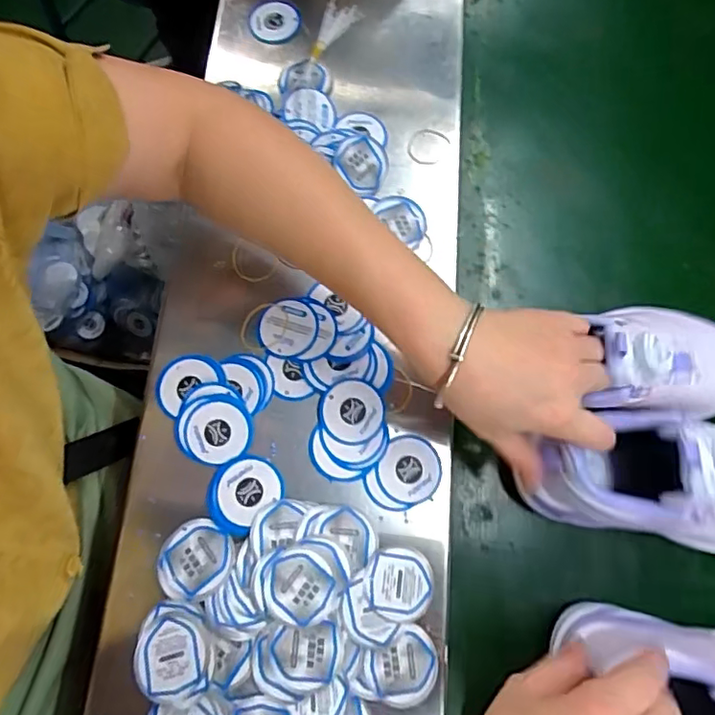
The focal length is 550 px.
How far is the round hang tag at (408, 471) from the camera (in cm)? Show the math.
Edges: (429, 442), (390, 503)
Actual span ≈ 5.4 cm
Span in pixels = √((429 - 390)² + (503 - 442)²) = 72 px
Distance from the camera = focal length · actual span / span in pixels = 550 · 5.4 / 72 = 41.2 cm
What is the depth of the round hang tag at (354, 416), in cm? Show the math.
Edges: (350, 379), (350, 445)
Actual span ≈ 5.0 cm
Span in pixels = 445 - 379 = 66 px
Distance from the camera = focal length · actual span / span in pixels = 550 · 5.0 / 66 = 41.7 cm
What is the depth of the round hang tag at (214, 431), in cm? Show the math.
Edges: (177, 430), (251, 430)
Actual span ≈ 5.5 cm
Span in pixels = 251 - 177 = 74 px
Distance from the camera = focal length · actual span / span in pixels = 550 · 5.5 / 74 = 40.9 cm
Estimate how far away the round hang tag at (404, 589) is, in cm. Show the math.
Edges: (399, 548), (400, 622)
Actual span ≈ 5.1 cm
Span in pixels = √((400 - 399)² + (622 - 548)²) = 74 px
Distance from the camera = focal length · actual span / span in pixels = 550 · 5.1 / 74 = 37.9 cm
